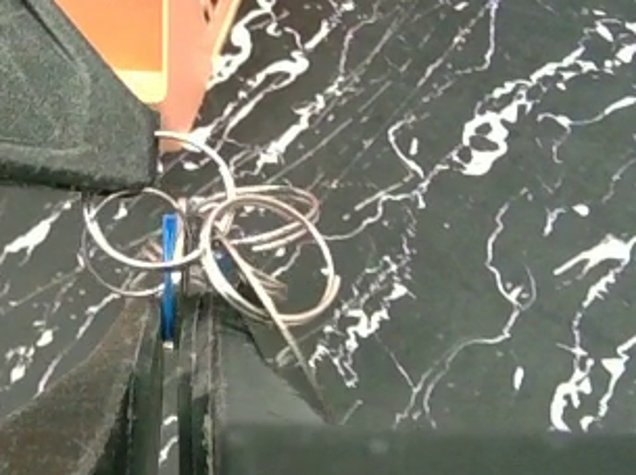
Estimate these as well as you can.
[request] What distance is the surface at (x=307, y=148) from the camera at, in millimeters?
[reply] roughly 458 mm
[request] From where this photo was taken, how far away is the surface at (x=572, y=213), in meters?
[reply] roughly 0.41 m
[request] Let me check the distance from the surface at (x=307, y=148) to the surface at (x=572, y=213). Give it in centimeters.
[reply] roughly 14 cm
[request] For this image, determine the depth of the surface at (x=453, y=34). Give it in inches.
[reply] roughly 19 in
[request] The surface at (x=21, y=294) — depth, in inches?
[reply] roughly 17 in
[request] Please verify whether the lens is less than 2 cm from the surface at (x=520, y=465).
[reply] no
